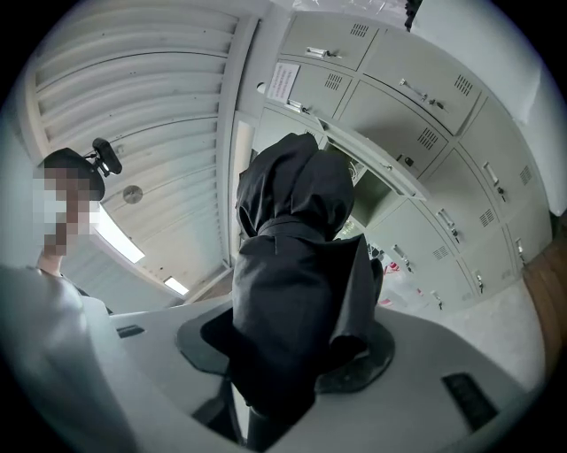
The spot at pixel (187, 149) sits 1.282 m from the camera.
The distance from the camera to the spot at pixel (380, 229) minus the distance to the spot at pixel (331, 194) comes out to 0.479 m.
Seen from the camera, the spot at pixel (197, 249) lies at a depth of 2.599 m.
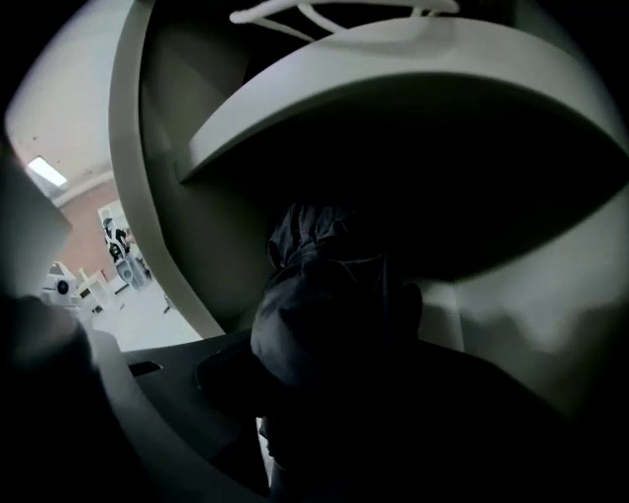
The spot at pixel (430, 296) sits 0.184 m from the camera.
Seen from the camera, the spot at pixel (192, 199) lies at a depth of 0.121 m.
